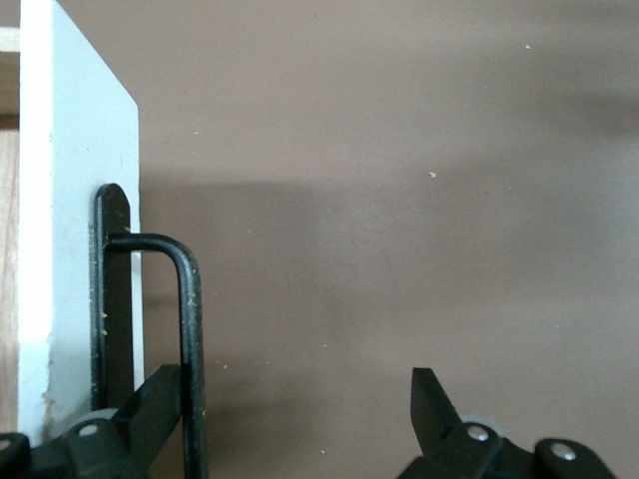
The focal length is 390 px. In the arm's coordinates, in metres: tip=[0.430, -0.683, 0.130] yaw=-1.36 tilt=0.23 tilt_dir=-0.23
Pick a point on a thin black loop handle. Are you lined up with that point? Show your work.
Thin black loop handle: pixel (123, 241)
Where the gripper would land: (292, 346)
Offset right in the image: about -0.068 m
Offset up in the image: about 0.062 m
Image right, in the arm's axes = (cos(yaw), sin(yaw)) = (cos(-1.36), sin(-1.36)) = (0.209, -0.978)
Image up, in the arm's axes = (-sin(yaw), cos(yaw)) = (0.978, 0.209)
Move = offset right * image right + offset up * image up = -0.068 * (0.209, -0.978) + 0.062 * (0.978, 0.209) = (0.046, 0.079) m
New position = tip + move = (0.430, -0.683) + (0.046, 0.079) = (0.476, -0.604) m
Length of the move = sqrt(0.046^2 + 0.079^2) = 0.091 m
Lined up (within 0.02 m)? 0.091 >= 0.02, so no
